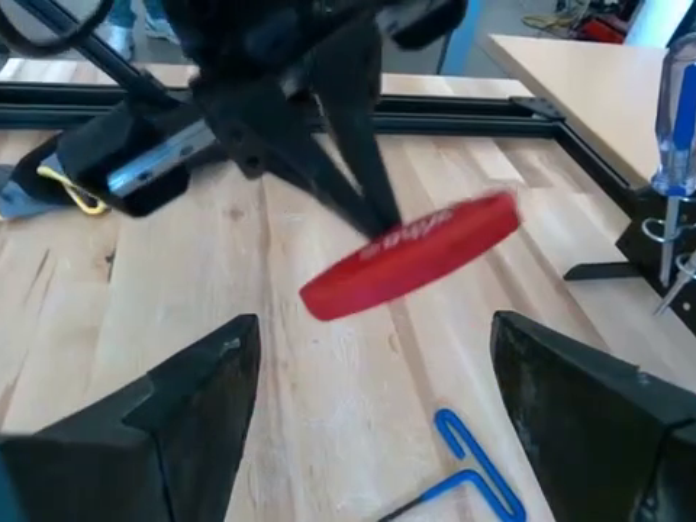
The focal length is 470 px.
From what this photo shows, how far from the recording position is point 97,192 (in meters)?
0.18

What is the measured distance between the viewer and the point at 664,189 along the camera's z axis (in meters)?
0.34

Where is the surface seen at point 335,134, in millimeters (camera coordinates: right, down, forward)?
(-5, -48, 177)

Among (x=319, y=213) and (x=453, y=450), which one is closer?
(x=453, y=450)

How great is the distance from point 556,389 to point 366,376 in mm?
262

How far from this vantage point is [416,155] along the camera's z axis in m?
0.57

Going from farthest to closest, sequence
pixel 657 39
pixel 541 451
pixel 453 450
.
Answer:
pixel 657 39, pixel 453 450, pixel 541 451

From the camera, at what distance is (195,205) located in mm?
447

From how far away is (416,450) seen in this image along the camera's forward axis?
30.4cm

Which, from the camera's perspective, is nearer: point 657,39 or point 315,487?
point 315,487

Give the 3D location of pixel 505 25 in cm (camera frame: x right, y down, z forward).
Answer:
(108.2, -162.5, 325.2)

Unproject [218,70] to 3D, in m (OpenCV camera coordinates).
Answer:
(-0.050, -0.073, 0.176)

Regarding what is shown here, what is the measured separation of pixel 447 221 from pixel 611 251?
0.41m

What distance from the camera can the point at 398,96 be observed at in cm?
64.0

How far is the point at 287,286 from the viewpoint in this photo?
38.9 centimetres

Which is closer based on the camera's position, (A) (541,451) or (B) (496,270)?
(A) (541,451)

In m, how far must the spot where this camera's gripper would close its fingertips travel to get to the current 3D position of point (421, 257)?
0.04

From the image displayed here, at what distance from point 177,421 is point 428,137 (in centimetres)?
58.7

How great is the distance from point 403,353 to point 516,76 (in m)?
0.71

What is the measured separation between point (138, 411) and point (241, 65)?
0.15 m

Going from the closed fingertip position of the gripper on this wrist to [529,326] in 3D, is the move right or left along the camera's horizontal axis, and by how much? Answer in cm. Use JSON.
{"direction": "right", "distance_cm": 3.1}

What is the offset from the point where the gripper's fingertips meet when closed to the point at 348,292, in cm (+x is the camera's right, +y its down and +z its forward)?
(-0.6, -0.8, 3.5)

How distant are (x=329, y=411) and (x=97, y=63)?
0.42m

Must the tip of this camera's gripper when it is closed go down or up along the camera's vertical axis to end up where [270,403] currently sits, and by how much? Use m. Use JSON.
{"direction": "down", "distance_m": 0.077}

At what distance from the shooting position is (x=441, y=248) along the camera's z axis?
0.14m

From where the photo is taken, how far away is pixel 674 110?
0.30 m

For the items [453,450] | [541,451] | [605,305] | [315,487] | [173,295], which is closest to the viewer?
[541,451]
